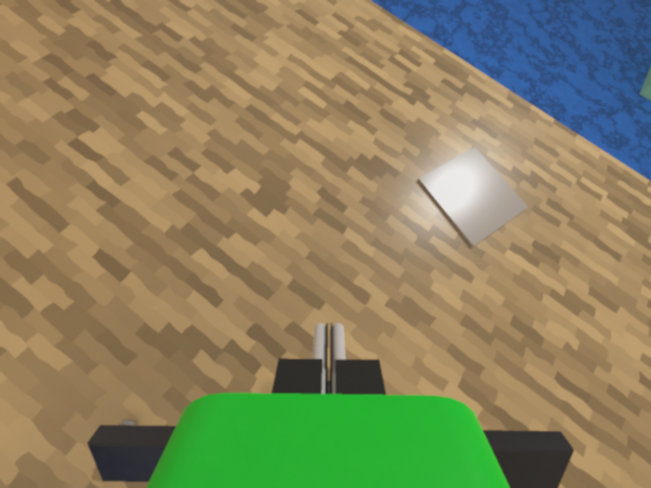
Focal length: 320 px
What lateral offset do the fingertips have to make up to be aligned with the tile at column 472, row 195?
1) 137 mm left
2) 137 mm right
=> 2)
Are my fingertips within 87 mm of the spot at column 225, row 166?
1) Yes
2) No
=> 2)
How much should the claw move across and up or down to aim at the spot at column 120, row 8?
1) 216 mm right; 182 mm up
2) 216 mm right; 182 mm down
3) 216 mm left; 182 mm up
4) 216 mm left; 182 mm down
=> 3)
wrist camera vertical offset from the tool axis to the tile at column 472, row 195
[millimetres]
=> 9 mm up
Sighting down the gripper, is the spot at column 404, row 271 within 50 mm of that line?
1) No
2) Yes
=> 1)
